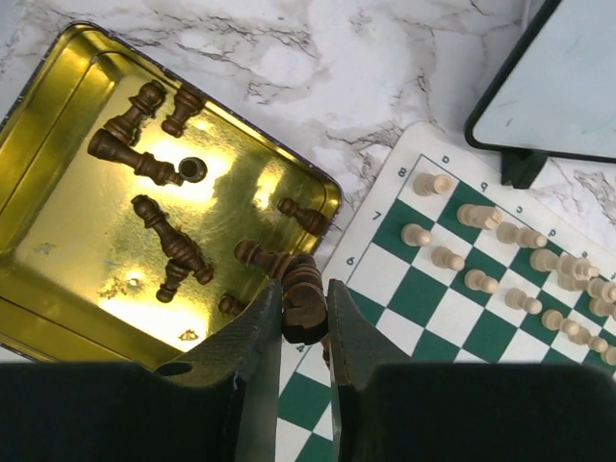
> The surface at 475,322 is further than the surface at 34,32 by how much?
6.7 centimeters
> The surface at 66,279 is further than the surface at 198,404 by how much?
22.3 centimeters
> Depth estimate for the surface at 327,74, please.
28.6 centimeters
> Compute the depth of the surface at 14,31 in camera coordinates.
25.6 centimeters
